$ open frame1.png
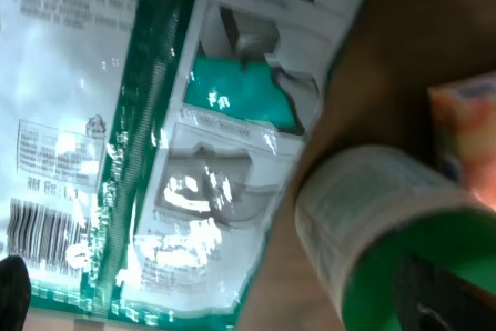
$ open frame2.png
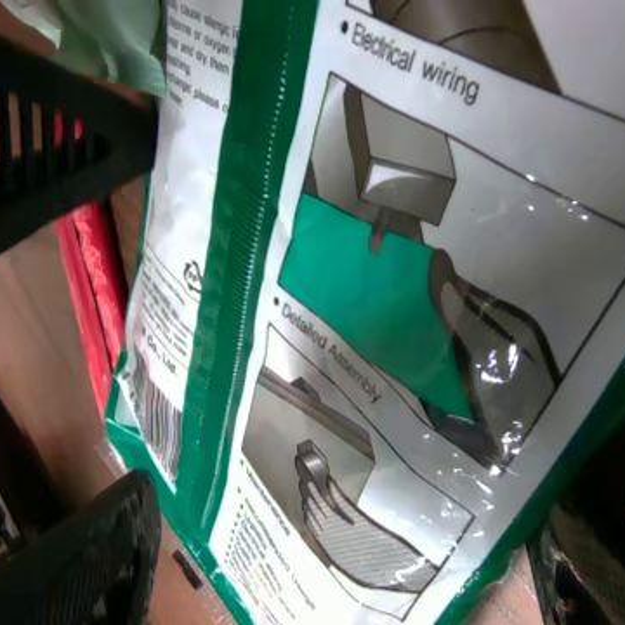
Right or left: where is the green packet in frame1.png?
left
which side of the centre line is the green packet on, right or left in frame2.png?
right
